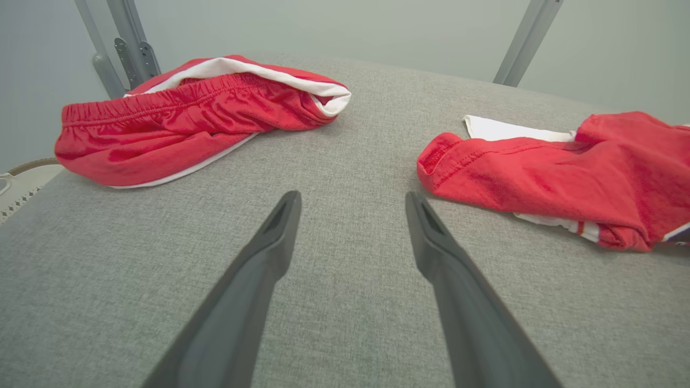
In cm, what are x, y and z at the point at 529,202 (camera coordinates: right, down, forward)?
(13.1, 1.2, 18.3)

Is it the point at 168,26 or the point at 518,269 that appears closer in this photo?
the point at 518,269

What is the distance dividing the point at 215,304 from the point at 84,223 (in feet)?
0.589

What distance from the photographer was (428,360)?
137 mm

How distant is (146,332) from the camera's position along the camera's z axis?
13.2cm

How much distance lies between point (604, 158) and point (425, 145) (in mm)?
133

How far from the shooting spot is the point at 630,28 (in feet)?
1.912

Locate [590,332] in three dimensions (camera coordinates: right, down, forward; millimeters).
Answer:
(148, 89, 149)

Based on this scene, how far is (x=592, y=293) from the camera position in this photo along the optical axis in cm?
16.4

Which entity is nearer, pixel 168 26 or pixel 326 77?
pixel 326 77

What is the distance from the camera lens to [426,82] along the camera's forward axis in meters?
0.364

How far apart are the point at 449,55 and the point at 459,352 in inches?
29.72

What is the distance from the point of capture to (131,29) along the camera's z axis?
26.44 inches

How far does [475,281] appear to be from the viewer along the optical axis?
67 millimetres

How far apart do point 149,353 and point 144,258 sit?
55 mm

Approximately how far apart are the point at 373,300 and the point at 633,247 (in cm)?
20.0

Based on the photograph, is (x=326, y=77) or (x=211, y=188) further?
(x=326, y=77)

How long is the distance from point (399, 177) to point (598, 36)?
78.1 cm

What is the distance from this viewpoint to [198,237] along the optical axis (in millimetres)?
168

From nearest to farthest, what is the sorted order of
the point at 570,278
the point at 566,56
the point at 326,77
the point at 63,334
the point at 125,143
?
1. the point at 63,334
2. the point at 570,278
3. the point at 125,143
4. the point at 326,77
5. the point at 566,56

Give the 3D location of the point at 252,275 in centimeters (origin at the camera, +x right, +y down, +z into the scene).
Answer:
(-2.5, 2.4, 7.0)

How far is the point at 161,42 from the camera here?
2.321 feet

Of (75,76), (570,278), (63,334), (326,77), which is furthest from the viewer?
(75,76)
